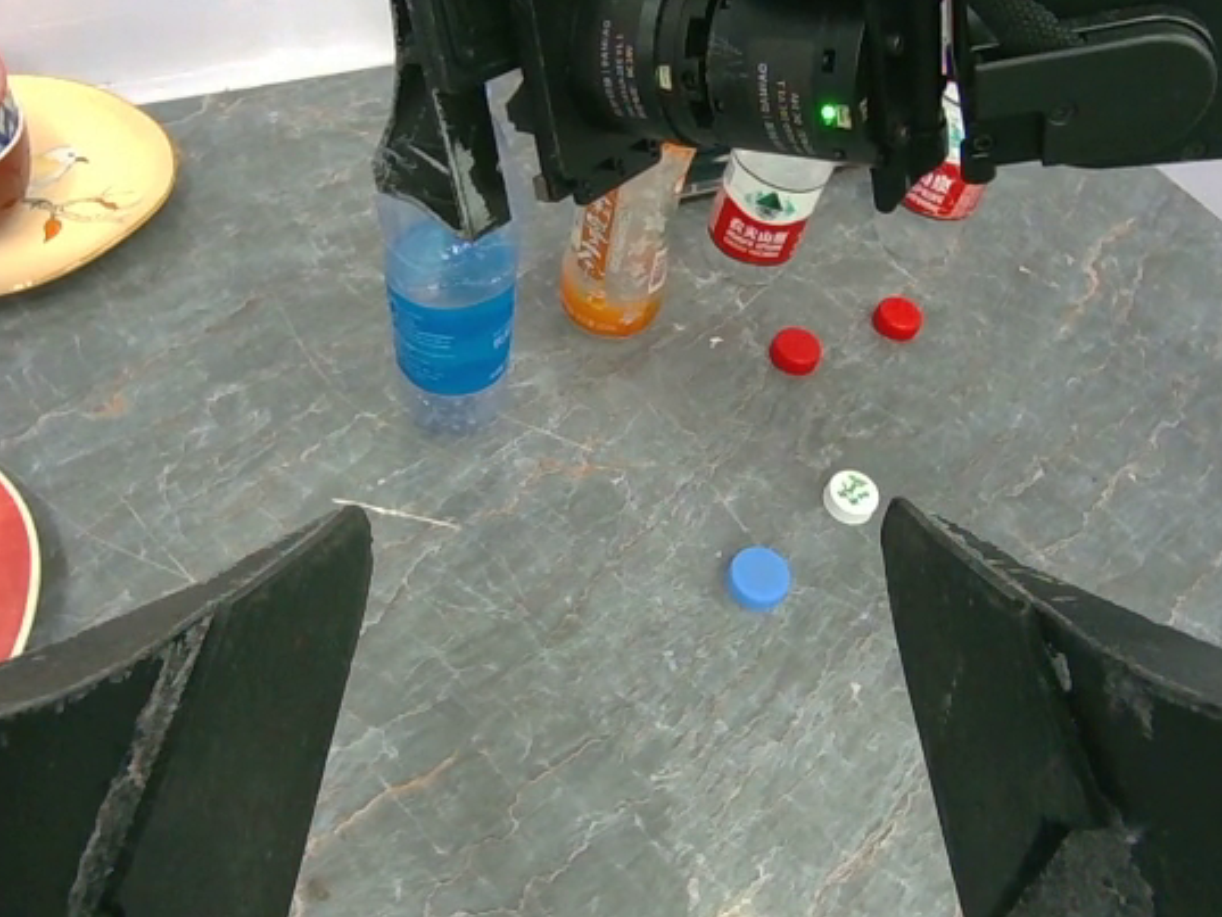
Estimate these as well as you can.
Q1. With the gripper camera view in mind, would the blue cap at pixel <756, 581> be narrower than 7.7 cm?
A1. yes

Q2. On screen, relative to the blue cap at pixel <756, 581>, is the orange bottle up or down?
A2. up

